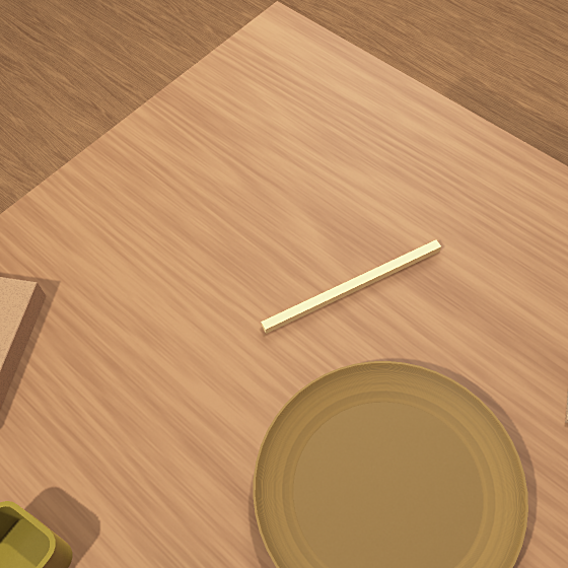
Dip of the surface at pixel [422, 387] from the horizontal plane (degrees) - 25°
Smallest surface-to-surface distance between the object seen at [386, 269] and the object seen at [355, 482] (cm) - 7.1cm
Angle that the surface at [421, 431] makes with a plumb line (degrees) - 90°
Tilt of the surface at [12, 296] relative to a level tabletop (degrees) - 0°
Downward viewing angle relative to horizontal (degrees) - 59°
